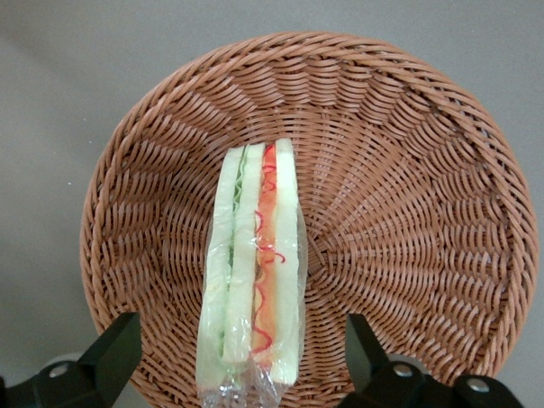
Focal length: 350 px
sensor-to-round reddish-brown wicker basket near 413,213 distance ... 0.25 meters
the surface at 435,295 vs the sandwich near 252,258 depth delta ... 0.08 meters
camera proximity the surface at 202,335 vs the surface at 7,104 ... the surface at 202,335
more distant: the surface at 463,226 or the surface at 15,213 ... the surface at 15,213
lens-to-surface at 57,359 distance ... 0.31 meters
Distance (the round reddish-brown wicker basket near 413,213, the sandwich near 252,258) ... 0.13 meters
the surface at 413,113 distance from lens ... 0.22 meters
